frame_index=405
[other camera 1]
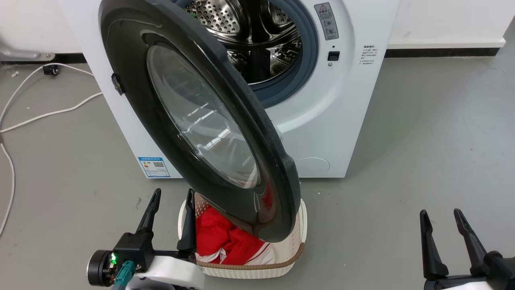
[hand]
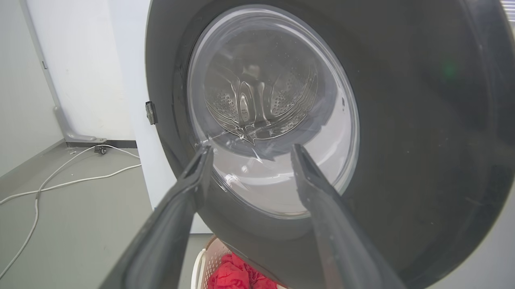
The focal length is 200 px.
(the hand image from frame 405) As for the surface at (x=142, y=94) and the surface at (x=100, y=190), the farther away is the surface at (x=100, y=190).
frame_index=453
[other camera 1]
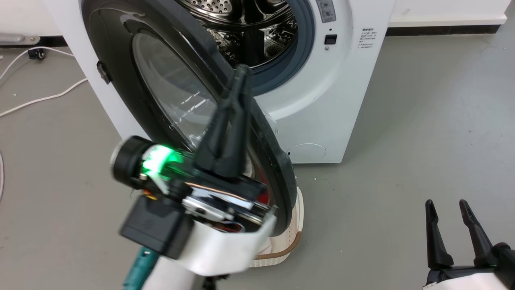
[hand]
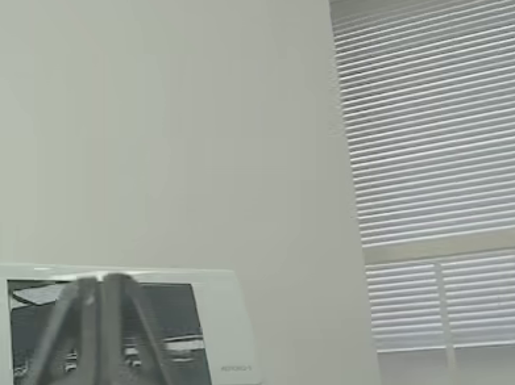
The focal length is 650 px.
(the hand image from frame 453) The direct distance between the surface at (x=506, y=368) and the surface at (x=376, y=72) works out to 847 mm.
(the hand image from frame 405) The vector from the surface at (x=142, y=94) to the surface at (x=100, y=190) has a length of 675 mm.
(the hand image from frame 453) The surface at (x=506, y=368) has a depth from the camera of 1766 mm.
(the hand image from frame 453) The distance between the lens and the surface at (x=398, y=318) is 1820 mm.
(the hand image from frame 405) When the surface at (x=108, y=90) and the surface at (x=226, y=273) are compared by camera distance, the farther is the surface at (x=108, y=90).
